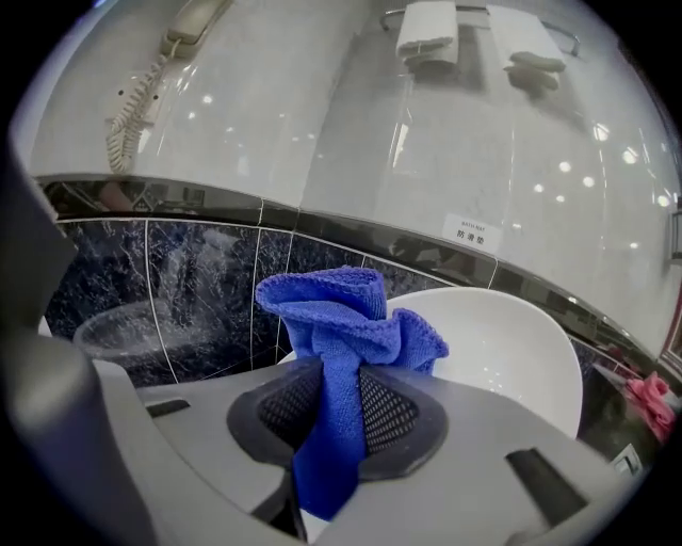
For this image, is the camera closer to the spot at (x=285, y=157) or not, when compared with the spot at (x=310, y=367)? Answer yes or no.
No

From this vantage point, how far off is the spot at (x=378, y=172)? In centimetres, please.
29.1 centimeters

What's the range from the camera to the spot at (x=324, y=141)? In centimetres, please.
34.8 centimeters

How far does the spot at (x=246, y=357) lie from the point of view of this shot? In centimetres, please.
43.5 centimeters

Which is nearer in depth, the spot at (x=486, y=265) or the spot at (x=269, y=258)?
The spot at (x=486, y=265)

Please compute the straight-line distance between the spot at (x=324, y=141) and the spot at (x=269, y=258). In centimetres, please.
34.4 centimeters

